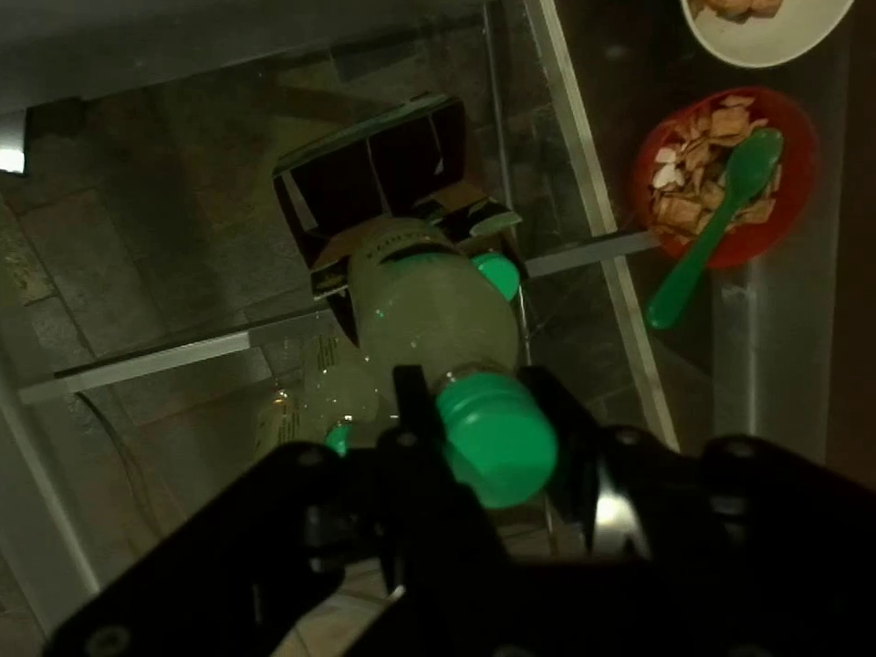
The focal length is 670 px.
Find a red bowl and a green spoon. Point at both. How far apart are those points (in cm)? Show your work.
Red bowl: at (796, 182), depth ≈ 46.4 cm
Green spoon: at (752, 168), depth ≈ 46.3 cm
Offset across the image ≈ 3.3 cm
Depth offset = 46.4 - 46.3 = 0.1 cm
Straight-line distance = sqrt(offset across the image^2 + depth offset^2) = sqrt(3.3^2 + 0.1^2) = 3.3 cm
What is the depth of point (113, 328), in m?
1.280
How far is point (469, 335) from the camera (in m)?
0.174
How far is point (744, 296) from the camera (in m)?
0.552
